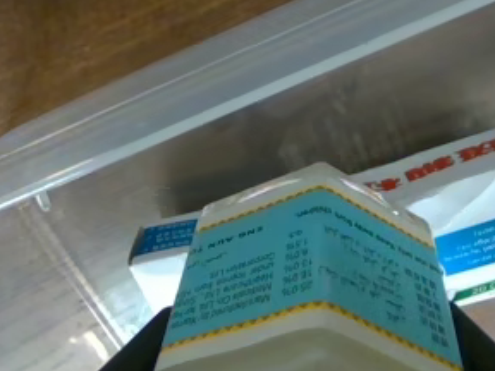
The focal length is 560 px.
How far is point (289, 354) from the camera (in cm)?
6.5
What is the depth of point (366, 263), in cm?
7.9
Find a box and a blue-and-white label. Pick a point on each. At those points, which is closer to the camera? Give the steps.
Box: at (468, 184), depth ≈ 15.7 cm
Blue-and-white label: at (310, 253), depth ≈ 7.6 cm
Depths: 7.6 < 15.7
Closer: blue-and-white label
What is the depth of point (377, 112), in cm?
18.5
